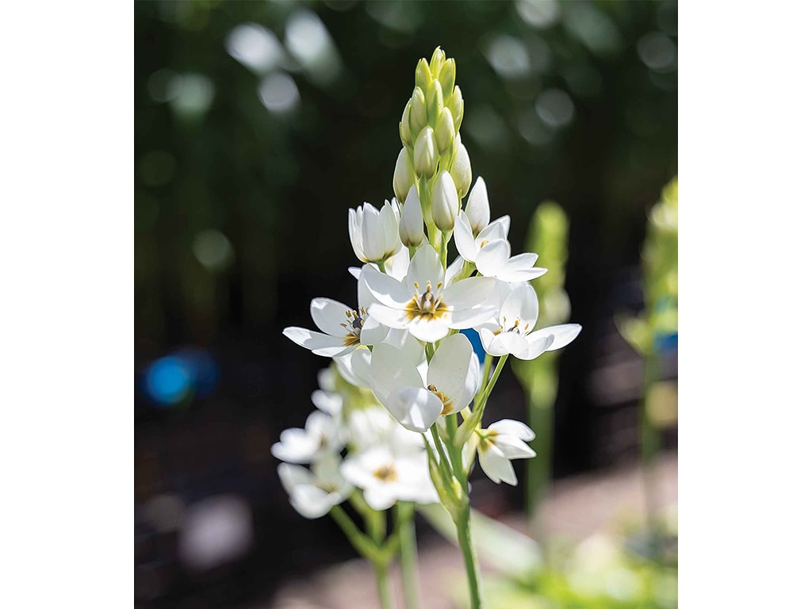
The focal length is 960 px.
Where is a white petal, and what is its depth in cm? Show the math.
Location: (454, 371)
Endpoints: (452, 335), (457, 411)
Span in pixels = √((457 - 452)² + (411 - 335)²) = 76 px
True span ≈ 2.2 cm
Distance = focal length · true span / span in pixels = 960 · 2.2 / 76 = 27.8 cm
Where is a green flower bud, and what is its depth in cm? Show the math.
Location: (411, 221)
Endpoints: (411, 247), (412, 184)
Span in pixels = √((412 - 411)² + (247 - 184)²) = 63 px
True span ≈ 1.8 cm
Distance = focal length · true span / span in pixels = 960 · 1.8 / 63 = 27.4 cm
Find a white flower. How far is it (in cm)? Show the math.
Location: (427, 298)
Endpoints: (359, 281), (494, 309)
Span in pixels = √((494 - 359)² + (309 - 281)²) = 138 px
True span ≈ 3.9 cm
Distance = focal length · true span / span in pixels = 960 · 3.9 / 138 = 27.1 cm
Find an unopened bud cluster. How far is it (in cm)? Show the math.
Location: (433, 147)
Endpoints: (431, 242), (438, 47)
Span in pixels = √((438 - 431)² + (242 - 47)²) = 195 px
True span ≈ 5.8 cm
Distance = focal length · true span / span in pixels = 960 · 5.8 / 195 = 28.6 cm
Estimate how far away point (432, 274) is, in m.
0.28
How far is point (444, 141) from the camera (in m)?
0.28
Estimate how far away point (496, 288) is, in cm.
28.2
